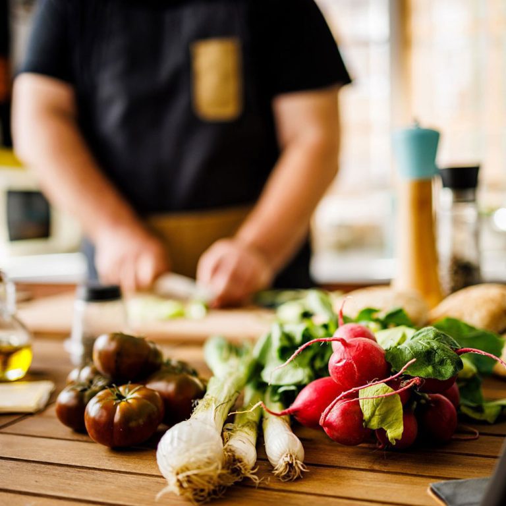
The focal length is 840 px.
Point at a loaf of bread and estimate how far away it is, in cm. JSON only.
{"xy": [385, 302], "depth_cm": 83.3}
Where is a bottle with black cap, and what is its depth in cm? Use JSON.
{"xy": [458, 228], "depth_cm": 99.0}
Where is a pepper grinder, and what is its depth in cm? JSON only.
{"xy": [416, 213], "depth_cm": 95.7}
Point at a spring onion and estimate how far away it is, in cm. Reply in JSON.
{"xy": [205, 426], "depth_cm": 57.5}
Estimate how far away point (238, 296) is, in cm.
120.0
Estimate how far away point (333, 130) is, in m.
1.312
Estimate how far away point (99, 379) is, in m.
0.688
